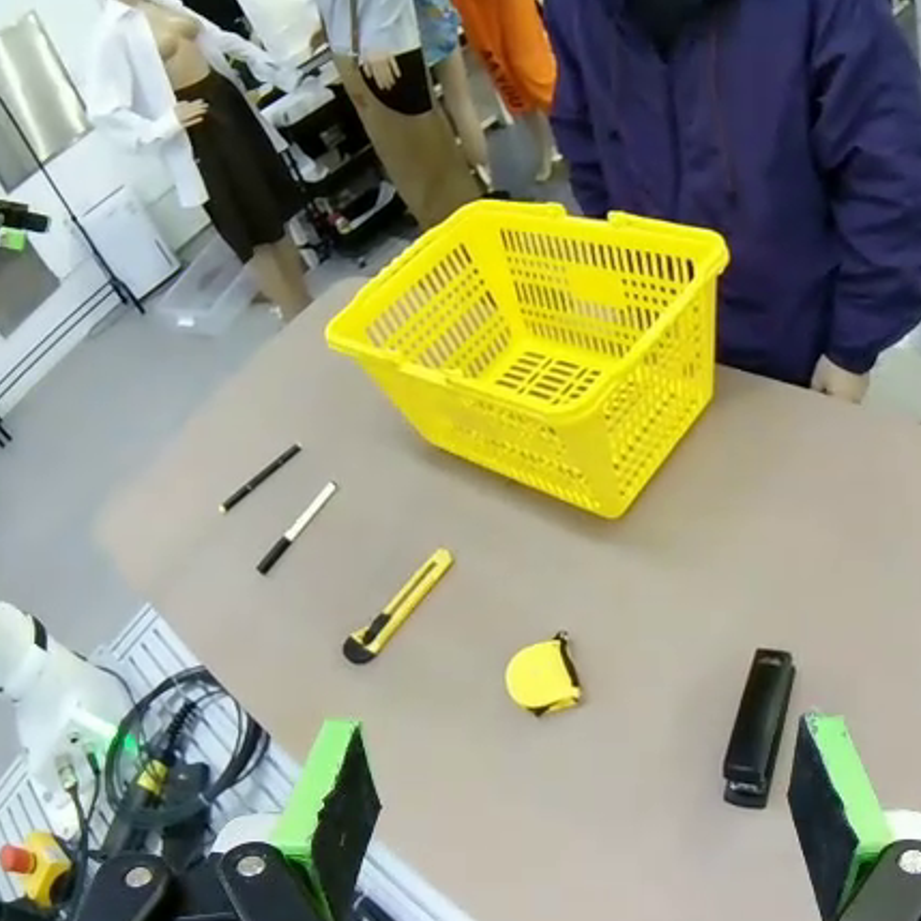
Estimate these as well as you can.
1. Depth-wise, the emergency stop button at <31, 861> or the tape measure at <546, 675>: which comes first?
the tape measure
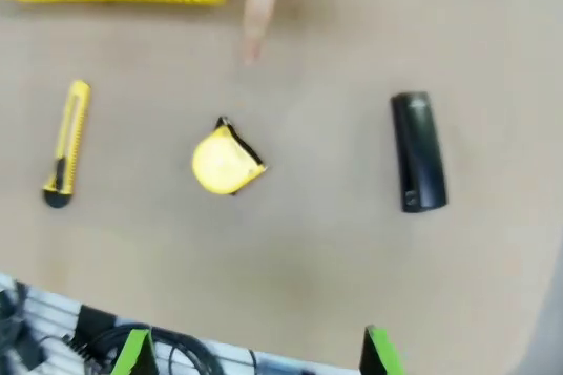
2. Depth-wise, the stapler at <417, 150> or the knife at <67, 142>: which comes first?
the stapler
